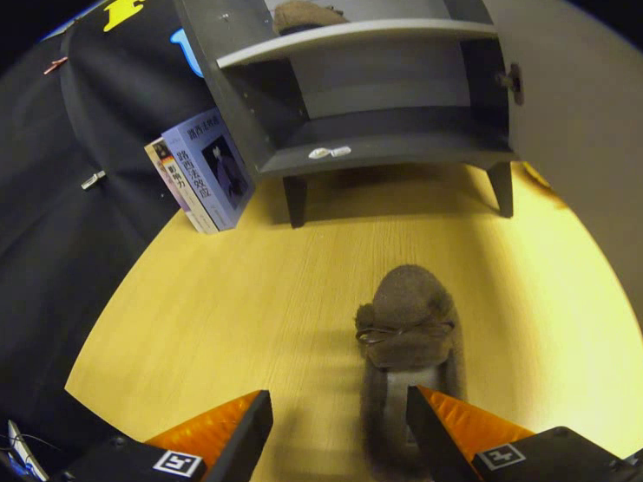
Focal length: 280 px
**Report the depth value at the brown fuzzy slipper at (x=408, y=342). In cm, please.**
21.4cm

**Which of the two, the spot at pixel (x=399, y=124) or the spot at pixel (x=130, y=224), is further from the camera?**
The spot at pixel (x=130, y=224)

**The pale wood-grain table at (x=211, y=326) from the grey shoe cabinet at (x=375, y=140), distance, in cm?**
37.5cm

